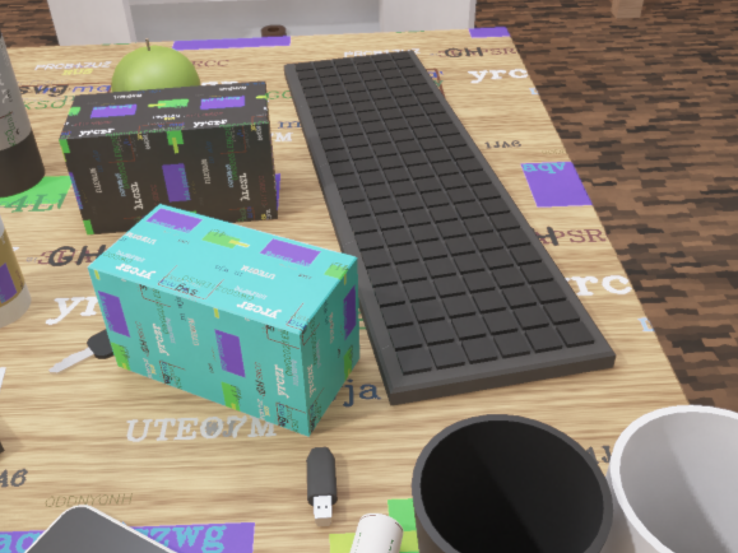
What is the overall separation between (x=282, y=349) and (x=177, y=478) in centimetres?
8.8

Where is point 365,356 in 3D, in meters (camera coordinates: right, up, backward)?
(-0.002, -0.047, -0.458)

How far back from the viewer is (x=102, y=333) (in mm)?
470

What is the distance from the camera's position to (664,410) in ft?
0.970

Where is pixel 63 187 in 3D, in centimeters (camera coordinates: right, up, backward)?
(-24.2, 7.0, -60.5)

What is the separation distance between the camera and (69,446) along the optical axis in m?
0.407

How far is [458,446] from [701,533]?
5.01 inches

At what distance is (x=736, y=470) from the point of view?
306 mm

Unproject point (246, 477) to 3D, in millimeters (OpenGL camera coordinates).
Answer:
(-62, -102, -392)

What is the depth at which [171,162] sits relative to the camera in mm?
526

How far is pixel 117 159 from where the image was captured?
520 mm

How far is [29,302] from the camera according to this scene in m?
0.496

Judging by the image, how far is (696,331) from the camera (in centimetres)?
157.3

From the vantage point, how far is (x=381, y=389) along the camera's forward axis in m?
0.437
